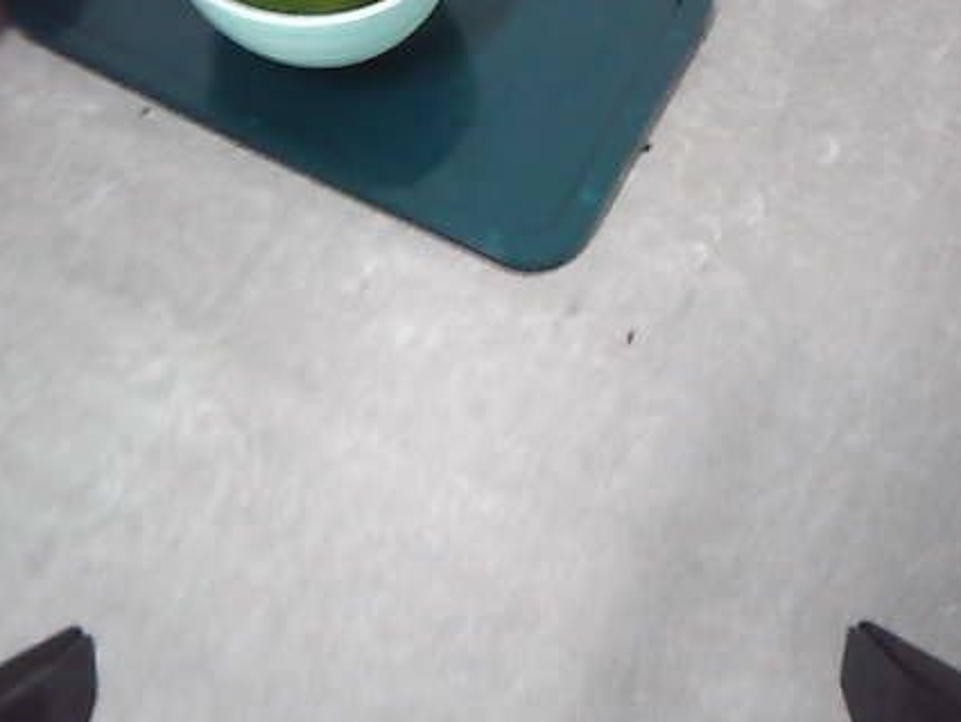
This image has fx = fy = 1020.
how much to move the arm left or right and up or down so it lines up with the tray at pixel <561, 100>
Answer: 1.5 in right, 1.6 in up
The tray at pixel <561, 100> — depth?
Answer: 16.7 in
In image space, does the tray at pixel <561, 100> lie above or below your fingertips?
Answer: above
